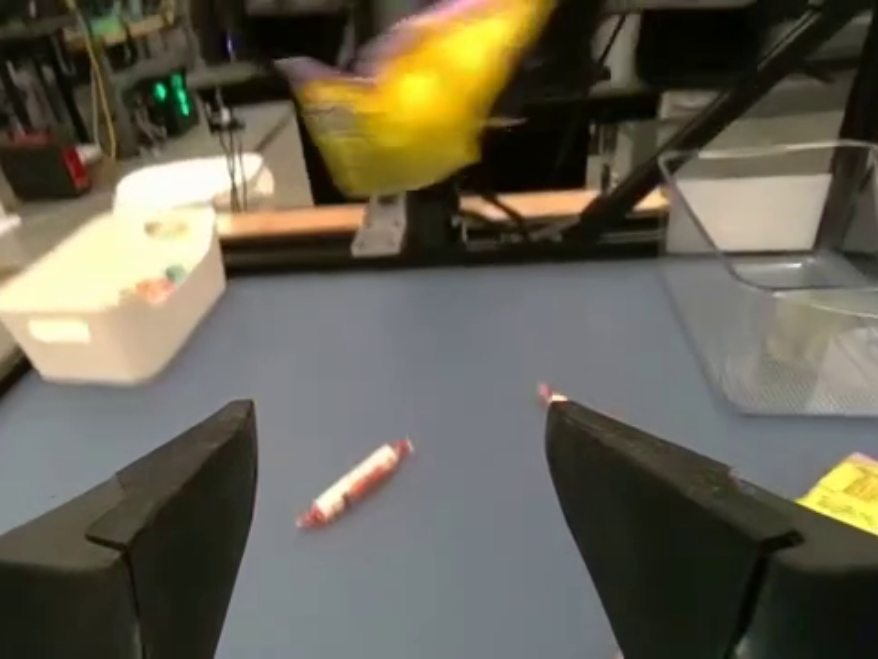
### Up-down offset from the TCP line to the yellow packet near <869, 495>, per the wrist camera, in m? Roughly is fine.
0.12 metres down

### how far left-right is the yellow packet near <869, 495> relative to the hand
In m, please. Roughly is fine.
0.25 metres right

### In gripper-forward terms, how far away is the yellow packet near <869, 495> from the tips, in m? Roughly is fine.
0.16 metres

